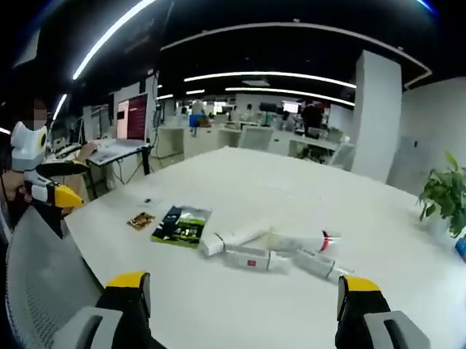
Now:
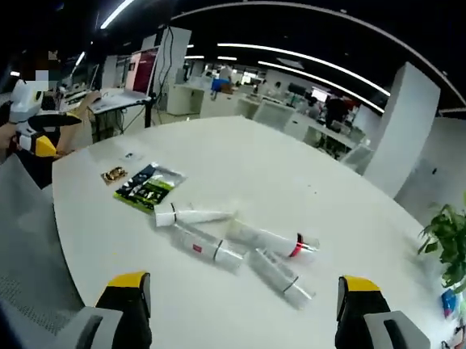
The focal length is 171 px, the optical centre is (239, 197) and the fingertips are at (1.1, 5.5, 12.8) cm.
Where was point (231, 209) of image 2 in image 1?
[265, 226]
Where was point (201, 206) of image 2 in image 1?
[240, 230]
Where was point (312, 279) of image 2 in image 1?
[345, 260]
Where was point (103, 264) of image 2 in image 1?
[175, 300]
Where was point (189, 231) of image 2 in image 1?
[239, 252]
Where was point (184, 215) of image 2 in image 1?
[231, 240]
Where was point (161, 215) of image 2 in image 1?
[211, 245]
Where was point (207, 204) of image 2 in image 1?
[243, 228]
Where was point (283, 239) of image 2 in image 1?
[313, 237]
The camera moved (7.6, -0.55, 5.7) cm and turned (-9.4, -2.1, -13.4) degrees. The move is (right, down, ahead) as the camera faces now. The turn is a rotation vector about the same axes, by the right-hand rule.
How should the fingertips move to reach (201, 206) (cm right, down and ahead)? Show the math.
Same point in image 1: (240, 230)
Lens distortion: small
With the camera's turn undone = (240, 230) rotated by (9.4, 2.1, 13.4) degrees = (242, 202)
Parallax in x = 242 - 201 = 41 px
Pixels from centre = 242 - 239 = 3 px
Depth = (focal length × move right - pixels from centre × move ahead) / parallax = (171 × 7.6 - 3 × 5.7) / 41 = (1299.6 - 17.1) / 41 = 1282.5 / 41 = 31.3 cm
Right of the camera = (x - centre x) × depth / focal length = (201 - 239) × 31.3 / 171 = -7.0 cm
Down from the camera = (y - centre y) × depth / focal length = (206 - 197) × 31.3 / 171 = 1.6 cm
From the fingertips = (right, down, depth) - fingertips = (-7.0, 1.6, 31.3) - (1.1, 5.5, 12.8) = (-8.1, -3.9, 18.5) cm
Between the fingers? no
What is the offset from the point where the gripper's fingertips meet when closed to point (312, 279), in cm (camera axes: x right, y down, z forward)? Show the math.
Same point in image 1: (345, 260)
Lens distortion: too large to triangulate
Estimated depth ≈ 26.2 cm
Right of the camera ≈ 13.3 cm
Down from the camera ≈ 14.7 cm
From the fingertips = (right, down, depth) - fingertips = (13.3, 14.7, 26.2) - (1.1, 5.5, 12.8) = (12.2, 9.2, 13.4) cm
Between the fingers? no
